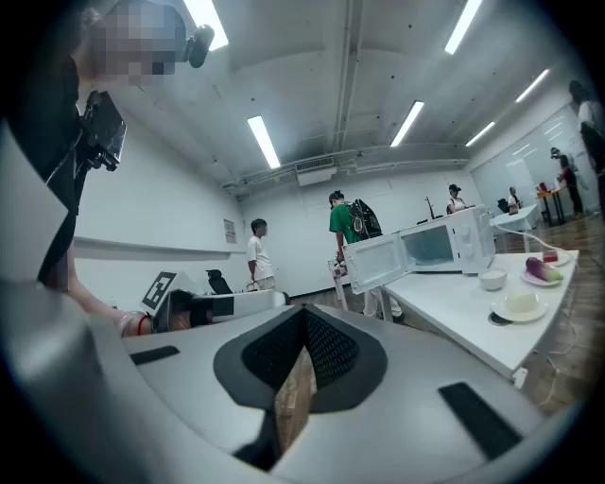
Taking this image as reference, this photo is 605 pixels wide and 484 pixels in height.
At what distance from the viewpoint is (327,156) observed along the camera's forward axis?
115.27 inches

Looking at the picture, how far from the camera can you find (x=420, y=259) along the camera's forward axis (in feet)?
2.361

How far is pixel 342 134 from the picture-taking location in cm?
276.4

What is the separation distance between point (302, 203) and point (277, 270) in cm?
185.1

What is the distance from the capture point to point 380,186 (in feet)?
11.742

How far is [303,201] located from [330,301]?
2489mm

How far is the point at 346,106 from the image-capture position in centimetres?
204.4

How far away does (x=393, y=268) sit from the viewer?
693mm

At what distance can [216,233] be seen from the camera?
99.54 inches

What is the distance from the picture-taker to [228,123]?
71.57 inches

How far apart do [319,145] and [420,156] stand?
10.141ft

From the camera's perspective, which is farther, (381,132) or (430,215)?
(430,215)

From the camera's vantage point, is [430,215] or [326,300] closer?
[326,300]

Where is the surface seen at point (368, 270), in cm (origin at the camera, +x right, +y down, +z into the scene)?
(31.0, 16.6, 66.2)

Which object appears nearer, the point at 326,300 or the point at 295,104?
the point at 295,104

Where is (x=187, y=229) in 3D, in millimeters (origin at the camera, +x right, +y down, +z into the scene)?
(-1792, -121, 1810)

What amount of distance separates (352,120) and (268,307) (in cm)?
369.4

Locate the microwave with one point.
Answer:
[443,245]
